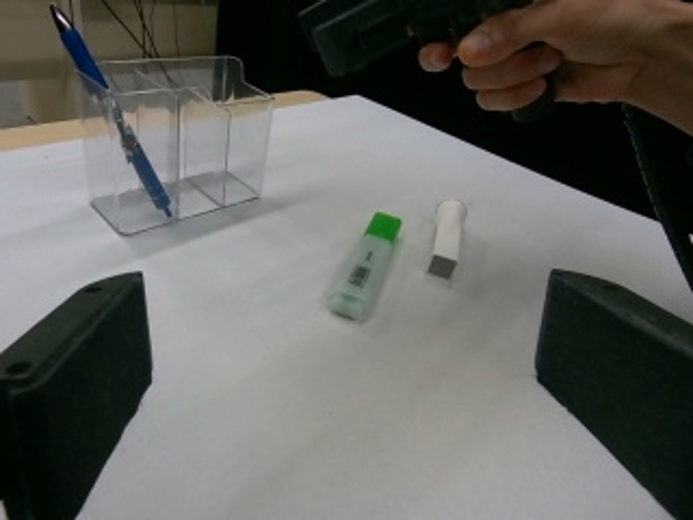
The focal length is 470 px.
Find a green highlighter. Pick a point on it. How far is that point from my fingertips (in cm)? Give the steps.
Where the fingertips would meet: pixel (347, 291), depth ≈ 11.4 cm
Green highlighter: pixel (360, 280), depth ≈ 30.5 cm
Forward = object depth - fingertip depth = 30.5 - 11.4 = 19.1 cm
Right of the fingertips ≈ 2.5 cm
Down from the fingertips ≈ 0.6 cm
Straight-line distance = sqrt(forward^2 + right^2 + down^2) = sqrt(19.1^2 + 2.5^2 + 0.6^2) = 19.3 cm
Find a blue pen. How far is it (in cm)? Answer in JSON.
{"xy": [72, 42], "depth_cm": 28.8}
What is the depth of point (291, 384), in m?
0.25
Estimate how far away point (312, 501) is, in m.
0.20
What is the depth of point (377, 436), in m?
0.23
